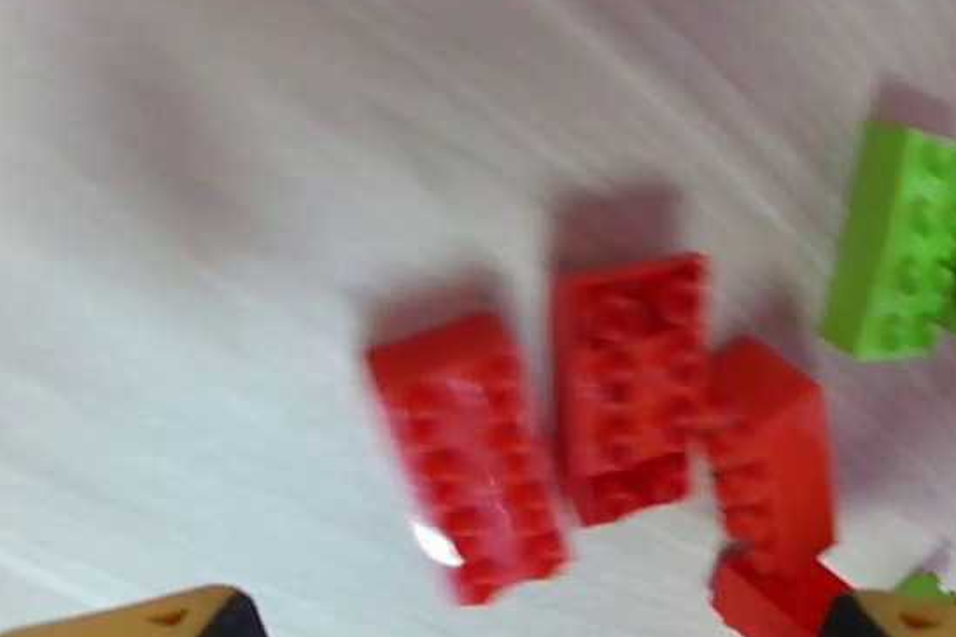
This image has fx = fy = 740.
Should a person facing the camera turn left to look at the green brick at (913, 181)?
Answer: yes
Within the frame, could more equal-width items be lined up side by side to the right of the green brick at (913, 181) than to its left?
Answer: no
